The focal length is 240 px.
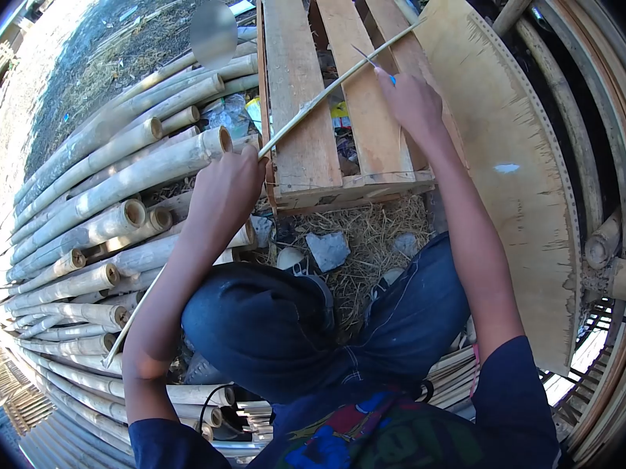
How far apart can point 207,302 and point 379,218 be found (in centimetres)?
53.4

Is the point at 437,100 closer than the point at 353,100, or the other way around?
the point at 437,100

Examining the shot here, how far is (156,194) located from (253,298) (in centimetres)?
78.4

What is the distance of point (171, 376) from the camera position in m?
0.712

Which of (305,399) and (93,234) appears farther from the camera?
(93,234)

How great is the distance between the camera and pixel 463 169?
27.8 cm

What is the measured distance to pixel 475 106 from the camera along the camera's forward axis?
51.3cm

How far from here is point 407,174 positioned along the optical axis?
0.342 meters

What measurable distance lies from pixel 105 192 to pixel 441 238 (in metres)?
0.809

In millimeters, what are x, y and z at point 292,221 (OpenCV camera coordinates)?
(-65, -42, 746)

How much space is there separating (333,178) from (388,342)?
32.2 centimetres

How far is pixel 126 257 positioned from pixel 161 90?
23.10 inches

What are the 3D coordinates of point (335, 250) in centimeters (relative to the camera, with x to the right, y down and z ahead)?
(6.2, 4.5, 66.4)

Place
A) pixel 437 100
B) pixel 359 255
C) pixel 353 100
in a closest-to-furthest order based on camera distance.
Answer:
pixel 437 100 → pixel 353 100 → pixel 359 255

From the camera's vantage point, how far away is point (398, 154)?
1.122 ft

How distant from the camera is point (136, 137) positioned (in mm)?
596

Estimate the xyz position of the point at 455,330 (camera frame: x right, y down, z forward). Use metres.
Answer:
(0.270, 0.183, 0.372)

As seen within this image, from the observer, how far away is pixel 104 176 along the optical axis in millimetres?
685

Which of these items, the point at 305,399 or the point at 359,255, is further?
the point at 359,255

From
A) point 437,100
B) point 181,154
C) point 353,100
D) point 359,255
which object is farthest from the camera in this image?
point 359,255

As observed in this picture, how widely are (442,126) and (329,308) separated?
1.492 ft

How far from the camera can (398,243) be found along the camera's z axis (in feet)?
2.253

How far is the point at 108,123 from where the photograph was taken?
2.025 feet
